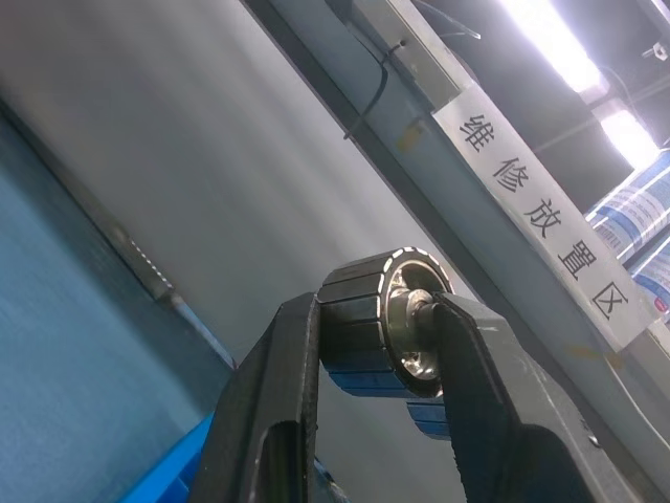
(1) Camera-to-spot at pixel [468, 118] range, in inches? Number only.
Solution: 14.6
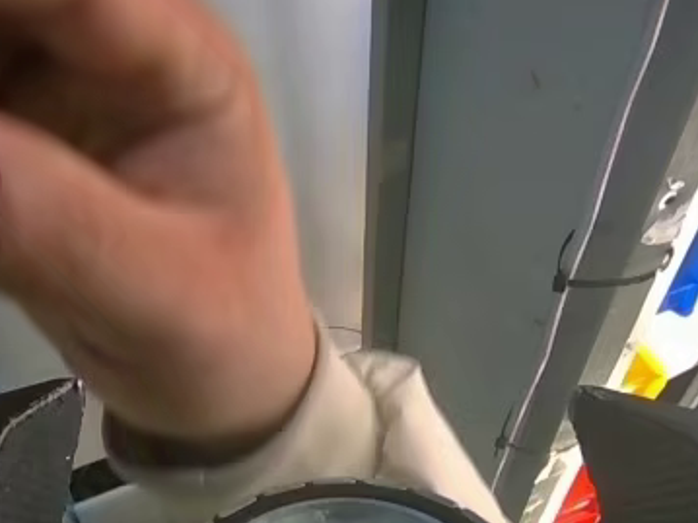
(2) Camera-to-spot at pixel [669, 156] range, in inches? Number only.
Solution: 13.9
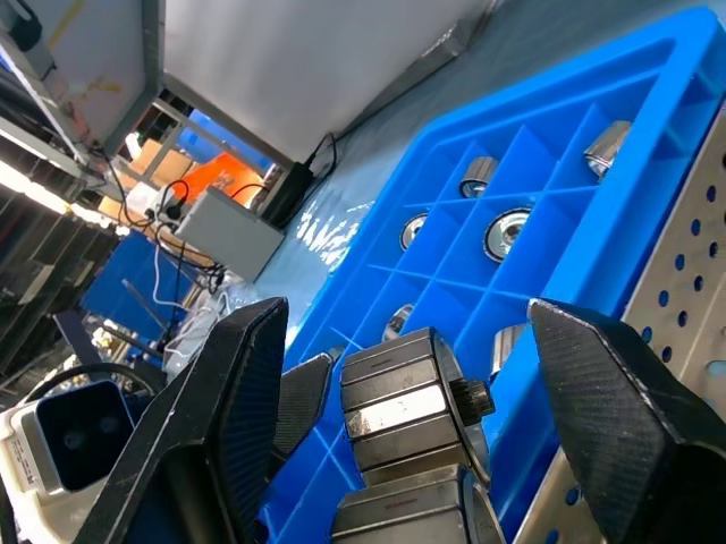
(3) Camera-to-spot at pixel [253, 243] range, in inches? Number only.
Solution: 34.3
